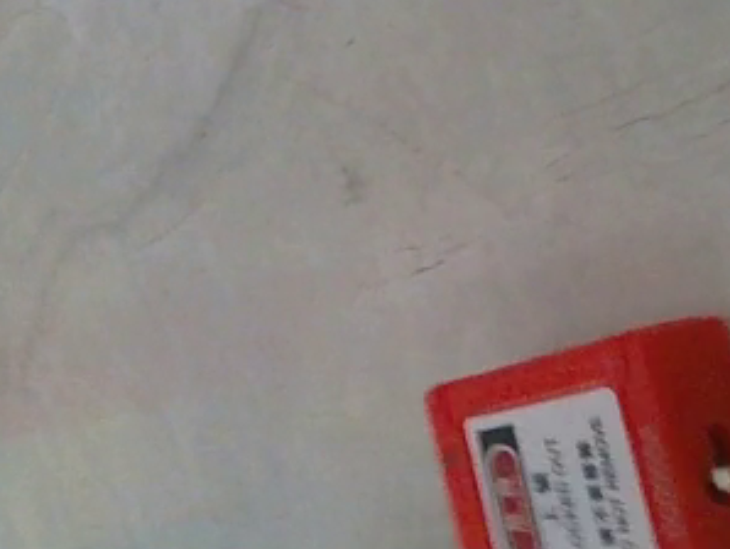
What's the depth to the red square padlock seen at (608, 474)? 12.8 cm
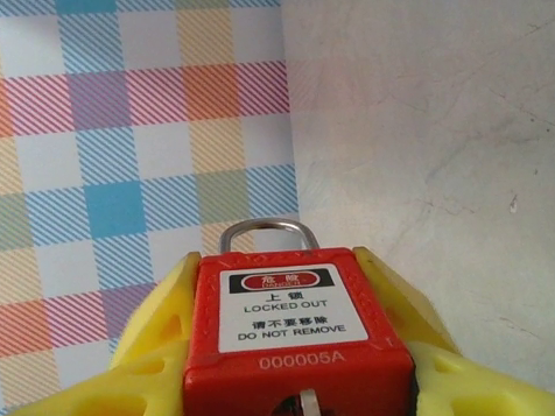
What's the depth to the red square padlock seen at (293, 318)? 8.6 cm
